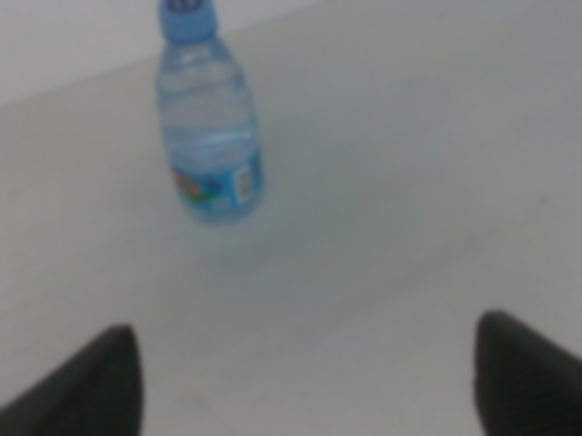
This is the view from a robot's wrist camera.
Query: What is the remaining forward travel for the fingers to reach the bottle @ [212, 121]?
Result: Approx. 23.5 centimeters.
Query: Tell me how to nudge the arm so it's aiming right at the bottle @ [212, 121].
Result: Left 5.4 centimeters; up 0.7 centimeters.
